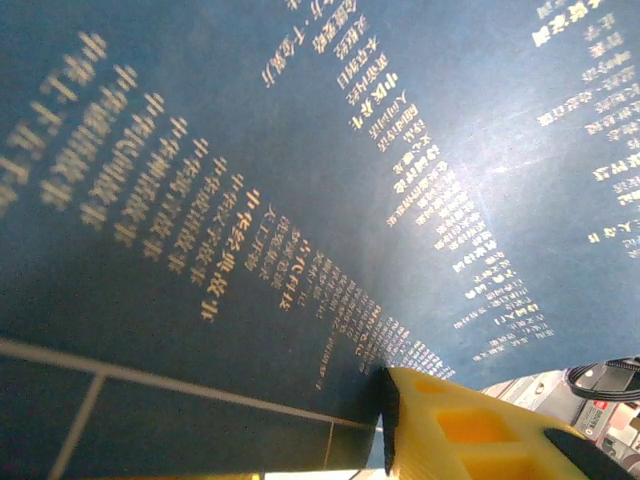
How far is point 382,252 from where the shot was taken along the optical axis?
85mm

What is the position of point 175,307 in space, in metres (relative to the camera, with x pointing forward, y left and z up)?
(0.053, 0.019, -0.009)

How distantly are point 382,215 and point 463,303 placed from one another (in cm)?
4.0

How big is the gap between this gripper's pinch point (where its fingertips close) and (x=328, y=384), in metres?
0.016

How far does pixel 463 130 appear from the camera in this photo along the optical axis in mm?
77

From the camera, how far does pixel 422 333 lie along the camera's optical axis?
0.341 ft

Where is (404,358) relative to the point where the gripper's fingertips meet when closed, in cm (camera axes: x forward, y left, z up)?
(0.8, -2.1, 0.4)

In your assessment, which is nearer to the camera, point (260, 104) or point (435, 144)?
point (260, 104)

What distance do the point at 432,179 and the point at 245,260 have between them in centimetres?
4.4

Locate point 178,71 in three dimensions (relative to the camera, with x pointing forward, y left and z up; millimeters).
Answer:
(48, 17, 21)

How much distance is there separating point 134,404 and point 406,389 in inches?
1.98

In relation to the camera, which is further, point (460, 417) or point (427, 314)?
point (427, 314)

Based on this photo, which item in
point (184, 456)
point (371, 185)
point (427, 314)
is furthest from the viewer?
point (427, 314)

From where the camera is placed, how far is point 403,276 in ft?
0.300

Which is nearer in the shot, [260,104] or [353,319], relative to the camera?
[260,104]

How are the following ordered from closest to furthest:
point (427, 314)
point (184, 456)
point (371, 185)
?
point (184, 456), point (371, 185), point (427, 314)

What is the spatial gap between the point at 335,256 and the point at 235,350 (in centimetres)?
2.6

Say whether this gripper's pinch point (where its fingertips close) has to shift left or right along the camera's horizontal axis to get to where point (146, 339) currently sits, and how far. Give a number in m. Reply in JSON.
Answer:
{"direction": "left", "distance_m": 0.023}

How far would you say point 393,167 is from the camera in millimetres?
77

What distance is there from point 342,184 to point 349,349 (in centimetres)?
3.5

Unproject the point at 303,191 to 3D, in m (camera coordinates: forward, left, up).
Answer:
(0.066, 0.002, 0.008)

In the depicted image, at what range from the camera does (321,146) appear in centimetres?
6.6

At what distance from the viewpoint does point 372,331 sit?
89 mm

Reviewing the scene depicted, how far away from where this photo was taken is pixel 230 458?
0.060 m

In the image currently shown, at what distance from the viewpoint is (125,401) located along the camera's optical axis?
1.94 inches
